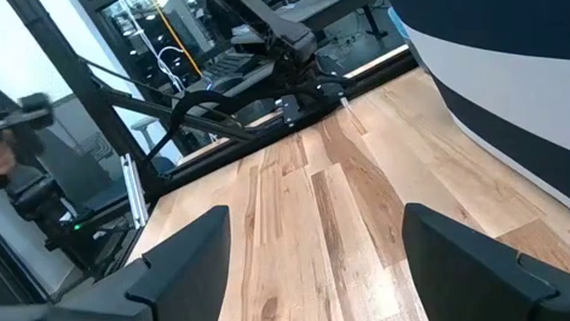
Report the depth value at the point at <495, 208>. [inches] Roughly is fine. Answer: 13in.
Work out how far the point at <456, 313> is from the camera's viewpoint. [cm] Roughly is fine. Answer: 8cm.
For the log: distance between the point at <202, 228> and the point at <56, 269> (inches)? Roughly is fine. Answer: 123in.
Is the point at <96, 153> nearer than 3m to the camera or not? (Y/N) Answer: Y.
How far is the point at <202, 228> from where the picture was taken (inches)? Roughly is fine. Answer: 4in.
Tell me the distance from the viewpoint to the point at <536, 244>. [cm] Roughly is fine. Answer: 28cm.
